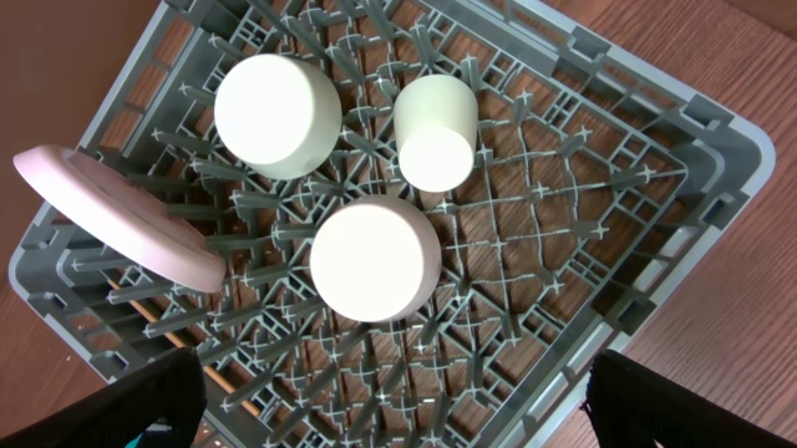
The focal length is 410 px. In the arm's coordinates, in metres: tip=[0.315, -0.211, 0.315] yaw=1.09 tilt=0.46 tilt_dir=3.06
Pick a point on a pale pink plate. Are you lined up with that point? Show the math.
Pale pink plate: pixel (117, 212)
Spot straight below the gripper: (456, 257)
Error right in the image ≈ -0.224 m
Error up in the image ≈ 0.041 m
Image right, in the arm's axes = (cos(yaw), sin(yaw)) = (cos(1.09), sin(1.09)) = (0.462, 0.887)
Image up, in the arm's axes = (-sin(yaw), cos(yaw)) = (-0.887, 0.462)
Move = error right × image right + error up × image up = -0.224 × (0.462, 0.887) + 0.041 × (-0.887, 0.462) = (-0.140, -0.180) m
Target = tip + move = (0.315, -0.211) + (-0.140, -0.180) = (0.175, -0.391) m
Distance to move = √((-0.140)² + (-0.180)²) = 0.228 m
Lined up (within 0.02 m)? 0.228 ≥ 0.02, so no
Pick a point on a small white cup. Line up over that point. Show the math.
Small white cup: pixel (278, 113)
Spot straight below the gripper: (456, 257)
Error right in the image ≈ -0.152 m
Error up in the image ≈ 0.129 m
Image right, in the arm's axes = (cos(yaw), sin(yaw)) = (cos(1.09), sin(1.09)) = (0.462, 0.887)
Image up, in the arm's axes = (-sin(yaw), cos(yaw)) = (-0.887, 0.462)
Move = error right × image right + error up × image up = -0.152 × (0.462, 0.887) + 0.129 × (-0.887, 0.462) = (-0.185, -0.075) m
Target = tip + move = (0.315, -0.211) + (-0.185, -0.075) = (0.130, -0.286) m
Distance to move = √((-0.185)² + (-0.075)²) = 0.200 m
Lined up before the move (within 0.02 m)? 0.200 ≥ 0.02, so no
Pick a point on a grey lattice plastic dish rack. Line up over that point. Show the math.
Grey lattice plastic dish rack: pixel (499, 335)
Spot straight below the gripper: (456, 257)
Error right in the image ≈ 0.042 m
Error up in the image ≈ -0.075 m
Image right, in the arm's axes = (cos(yaw), sin(yaw)) = (cos(1.09), sin(1.09)) = (0.462, 0.887)
Image up, in the arm's axes = (-sin(yaw), cos(yaw)) = (-0.887, 0.462)
Move = error right × image right + error up × image up = 0.042 × (0.462, 0.887) + (-0.075) × (-0.887, 0.462) = (0.086, 0.003) m
Target = tip + move = (0.315, -0.211) + (0.086, 0.003) = (0.401, -0.208) m
Distance to move = √(0.086² + 0.003²) = 0.086 m
Lined up before the move (within 0.02 m)? 0.086 ≥ 0.02, so no
